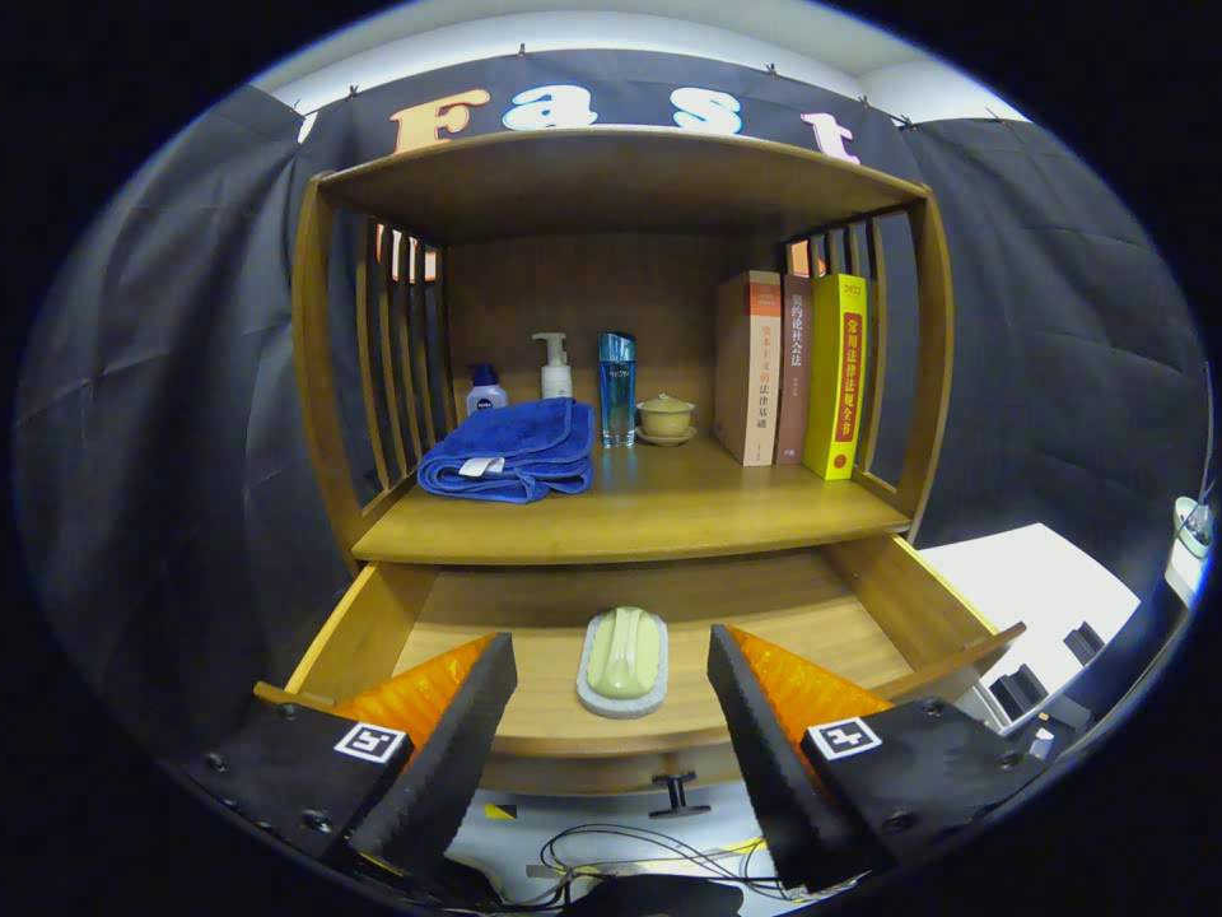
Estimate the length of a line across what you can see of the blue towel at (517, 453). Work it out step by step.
Real span ≈ 20.0 cm
Endpoints: (417, 470), (593, 441)
Span in pixels = √((593 - 417)² + (470 - 441)²) = 178 px
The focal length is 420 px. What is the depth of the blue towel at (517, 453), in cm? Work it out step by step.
Depth = focal length × real span / span in pixels = 420 × 20.0 / 178 = 47.2 cm
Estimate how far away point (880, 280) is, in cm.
34.5
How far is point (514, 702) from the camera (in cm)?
31.3
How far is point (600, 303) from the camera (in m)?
0.590
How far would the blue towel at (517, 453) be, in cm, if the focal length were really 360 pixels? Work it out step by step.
Depth = focal length × real span / span in pixels = 360 × 20.0 / 178 = 40.4 cm
